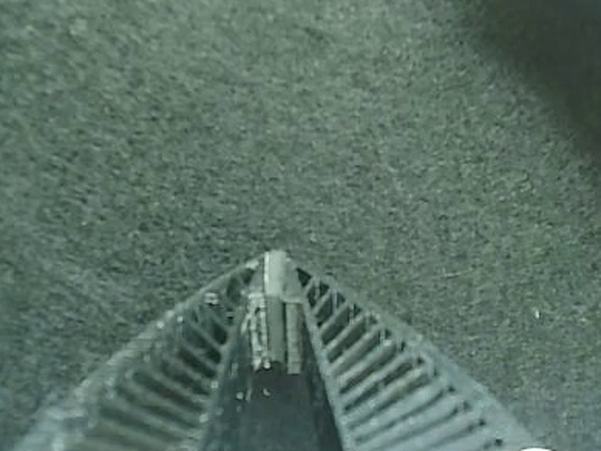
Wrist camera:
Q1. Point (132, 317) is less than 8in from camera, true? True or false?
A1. true

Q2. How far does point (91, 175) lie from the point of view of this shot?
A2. 147mm

